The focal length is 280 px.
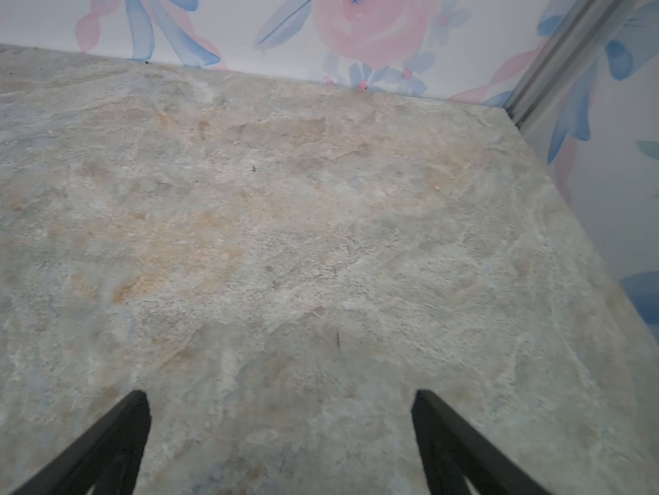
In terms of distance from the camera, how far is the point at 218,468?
136mm

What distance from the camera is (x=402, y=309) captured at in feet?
0.710

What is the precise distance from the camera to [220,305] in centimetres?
18.1

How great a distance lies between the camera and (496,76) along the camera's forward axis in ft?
1.340

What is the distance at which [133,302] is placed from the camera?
0.166 metres

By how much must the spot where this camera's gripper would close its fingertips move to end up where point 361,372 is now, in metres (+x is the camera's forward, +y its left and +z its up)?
(0.089, -0.033, -0.024)

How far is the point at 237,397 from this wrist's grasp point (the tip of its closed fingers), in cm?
7.9

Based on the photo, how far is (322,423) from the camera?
0.530 feet

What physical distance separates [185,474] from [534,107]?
507 mm

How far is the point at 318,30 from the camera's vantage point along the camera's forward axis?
1.139ft

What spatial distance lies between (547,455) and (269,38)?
447mm

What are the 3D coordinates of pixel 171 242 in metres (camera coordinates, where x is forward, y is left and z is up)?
(0.196, 0.122, 0.003)

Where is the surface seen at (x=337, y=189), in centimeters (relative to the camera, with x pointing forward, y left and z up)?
(27.0, -0.5, 5.2)

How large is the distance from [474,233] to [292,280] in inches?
7.08

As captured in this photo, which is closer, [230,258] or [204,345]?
[204,345]

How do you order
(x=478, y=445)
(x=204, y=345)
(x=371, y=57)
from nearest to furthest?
(x=478, y=445)
(x=204, y=345)
(x=371, y=57)

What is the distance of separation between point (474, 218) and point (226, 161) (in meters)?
0.246

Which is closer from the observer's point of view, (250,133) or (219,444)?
(219,444)

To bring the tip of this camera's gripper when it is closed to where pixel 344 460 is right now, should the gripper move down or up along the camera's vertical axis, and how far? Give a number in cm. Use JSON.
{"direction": "down", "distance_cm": 5.8}

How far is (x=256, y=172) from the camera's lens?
10.17 inches

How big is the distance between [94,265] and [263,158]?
6.64 inches

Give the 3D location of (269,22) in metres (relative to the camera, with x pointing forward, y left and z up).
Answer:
(0.335, 0.076, 0.259)

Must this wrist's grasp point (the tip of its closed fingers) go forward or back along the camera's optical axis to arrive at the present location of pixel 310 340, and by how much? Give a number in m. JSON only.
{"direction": "forward", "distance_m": 0.091}

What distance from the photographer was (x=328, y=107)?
13.84 inches

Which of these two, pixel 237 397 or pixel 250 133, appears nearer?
pixel 237 397

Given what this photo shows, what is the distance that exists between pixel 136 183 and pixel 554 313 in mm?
358

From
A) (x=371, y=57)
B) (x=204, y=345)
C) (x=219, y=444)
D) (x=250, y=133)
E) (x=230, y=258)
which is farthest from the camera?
(x=371, y=57)
